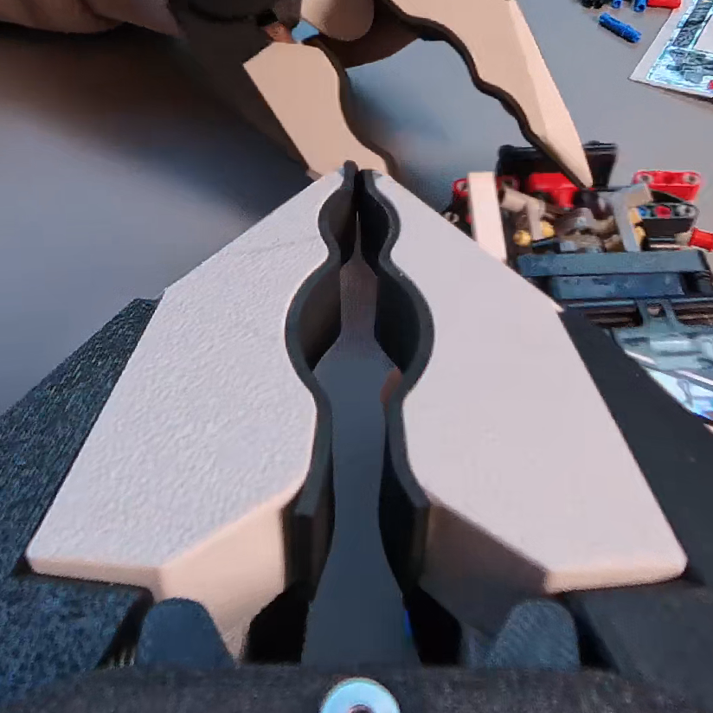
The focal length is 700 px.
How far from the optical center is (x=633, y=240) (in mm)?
205

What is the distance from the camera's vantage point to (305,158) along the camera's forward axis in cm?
22.2

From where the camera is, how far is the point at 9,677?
0.061m

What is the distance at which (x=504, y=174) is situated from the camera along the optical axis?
229 mm

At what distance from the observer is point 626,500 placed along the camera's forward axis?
0.240 feet

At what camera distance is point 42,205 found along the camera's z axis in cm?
28.4

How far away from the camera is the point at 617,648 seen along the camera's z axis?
63mm

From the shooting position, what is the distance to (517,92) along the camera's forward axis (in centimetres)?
20.6

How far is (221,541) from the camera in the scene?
70 millimetres
